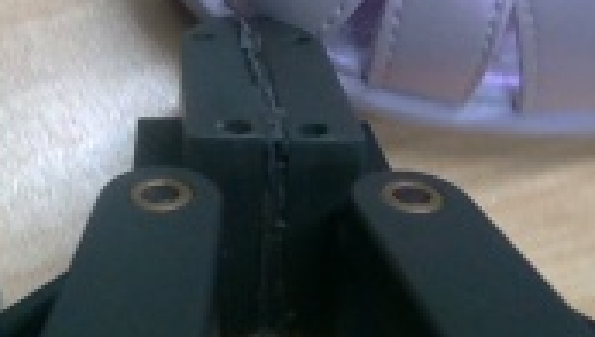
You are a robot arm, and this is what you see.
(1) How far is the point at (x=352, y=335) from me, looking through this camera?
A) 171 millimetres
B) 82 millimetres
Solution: B) 82 millimetres
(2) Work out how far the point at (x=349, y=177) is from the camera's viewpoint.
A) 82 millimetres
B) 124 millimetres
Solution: A) 82 millimetres
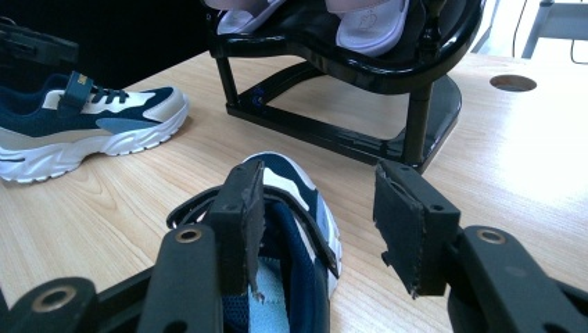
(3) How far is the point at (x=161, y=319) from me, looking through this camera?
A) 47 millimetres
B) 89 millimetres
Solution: A) 47 millimetres
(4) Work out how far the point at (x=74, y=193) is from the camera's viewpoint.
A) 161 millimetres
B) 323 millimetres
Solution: B) 323 millimetres
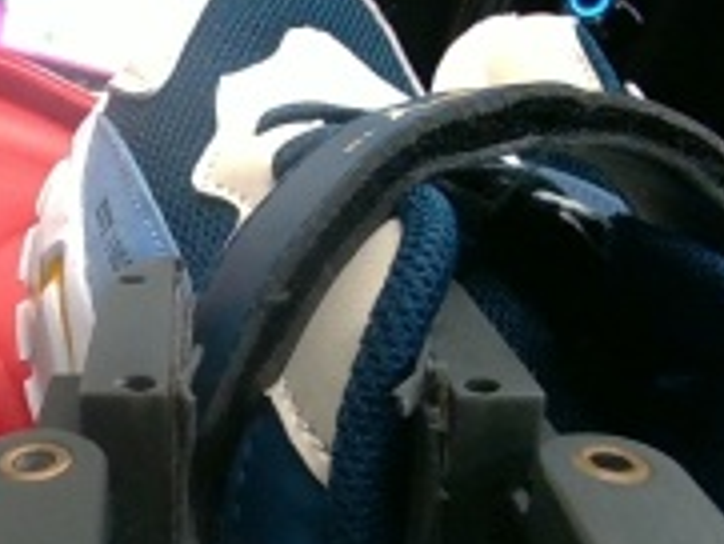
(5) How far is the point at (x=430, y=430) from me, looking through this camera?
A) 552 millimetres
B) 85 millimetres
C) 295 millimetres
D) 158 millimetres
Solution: B) 85 millimetres
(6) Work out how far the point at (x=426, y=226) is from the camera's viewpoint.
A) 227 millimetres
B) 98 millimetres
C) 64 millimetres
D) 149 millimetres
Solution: B) 98 millimetres
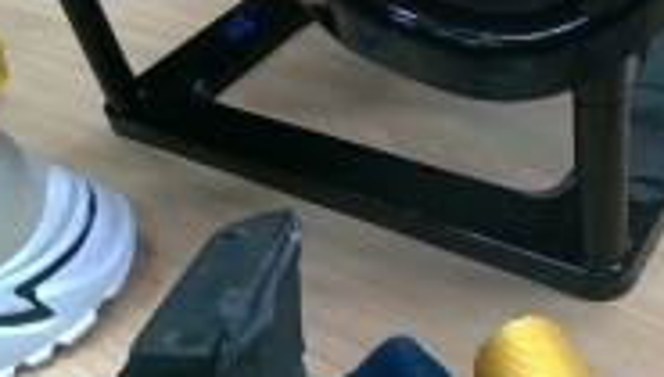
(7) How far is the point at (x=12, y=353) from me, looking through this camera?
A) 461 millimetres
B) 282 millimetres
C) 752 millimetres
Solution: B) 282 millimetres
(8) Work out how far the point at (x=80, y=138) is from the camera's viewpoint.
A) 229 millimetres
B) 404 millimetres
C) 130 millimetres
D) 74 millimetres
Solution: B) 404 millimetres
